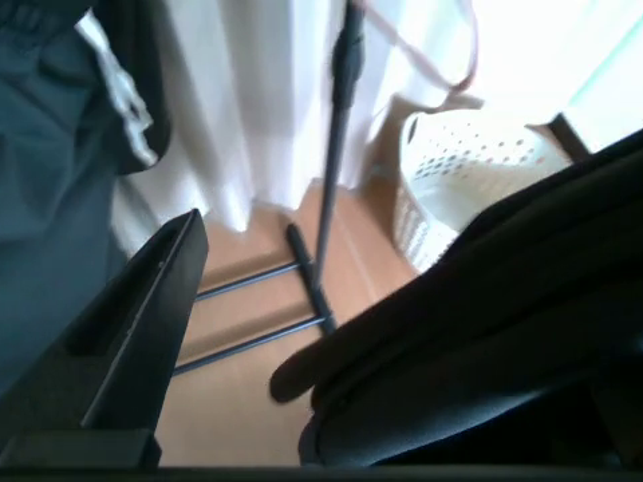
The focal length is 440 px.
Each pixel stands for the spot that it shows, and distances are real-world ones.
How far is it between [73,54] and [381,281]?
0.980 m

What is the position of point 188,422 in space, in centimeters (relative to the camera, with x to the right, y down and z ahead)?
(-30.4, 41.6, 101.7)

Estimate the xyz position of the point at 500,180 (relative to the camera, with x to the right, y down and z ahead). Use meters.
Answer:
(0.500, -0.171, 1.210)

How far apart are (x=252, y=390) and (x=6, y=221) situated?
881mm

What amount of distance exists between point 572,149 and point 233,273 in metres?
1.162

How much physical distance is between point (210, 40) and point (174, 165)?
314 mm

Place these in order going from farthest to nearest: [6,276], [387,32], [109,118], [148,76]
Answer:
[387,32]
[148,76]
[109,118]
[6,276]

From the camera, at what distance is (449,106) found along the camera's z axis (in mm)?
1151

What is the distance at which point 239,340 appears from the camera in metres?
1.098

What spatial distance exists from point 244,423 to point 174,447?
158mm

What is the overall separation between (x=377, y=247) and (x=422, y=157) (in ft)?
0.903

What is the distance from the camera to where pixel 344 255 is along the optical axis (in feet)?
4.000

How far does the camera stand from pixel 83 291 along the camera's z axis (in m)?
0.373

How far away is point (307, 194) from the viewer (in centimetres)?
127.9

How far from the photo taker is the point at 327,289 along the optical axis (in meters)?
1.171

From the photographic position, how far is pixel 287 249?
121.2cm

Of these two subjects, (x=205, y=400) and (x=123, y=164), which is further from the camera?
(x=205, y=400)

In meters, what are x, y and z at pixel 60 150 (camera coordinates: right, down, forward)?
(-0.174, -0.061, 0.301)

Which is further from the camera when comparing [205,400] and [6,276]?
[205,400]

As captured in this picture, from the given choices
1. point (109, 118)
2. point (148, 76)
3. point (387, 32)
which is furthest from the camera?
point (387, 32)

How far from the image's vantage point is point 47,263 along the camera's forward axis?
30.8 cm

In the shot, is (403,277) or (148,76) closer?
(148,76)

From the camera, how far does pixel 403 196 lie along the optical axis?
0.994 meters
